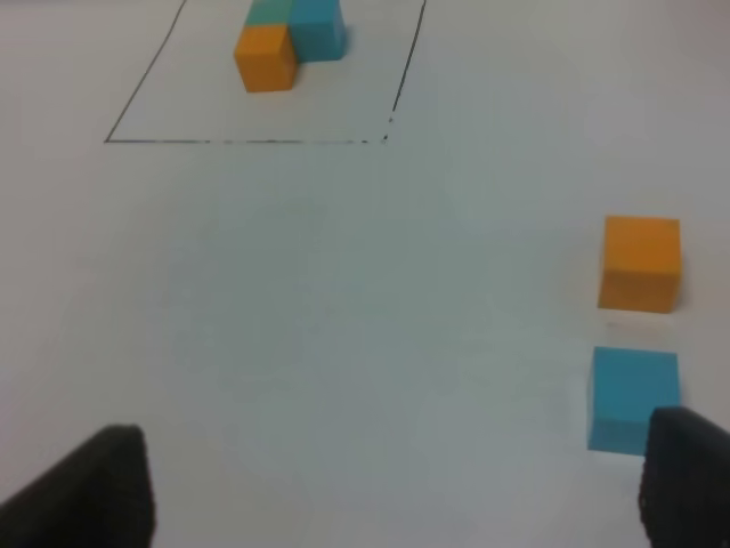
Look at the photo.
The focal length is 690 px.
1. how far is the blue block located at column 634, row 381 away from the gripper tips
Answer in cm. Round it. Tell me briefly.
Looks like 25 centimetres.
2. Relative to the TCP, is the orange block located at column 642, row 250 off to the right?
Yes.
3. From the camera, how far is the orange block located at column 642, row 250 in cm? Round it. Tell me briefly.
About 37 centimetres.
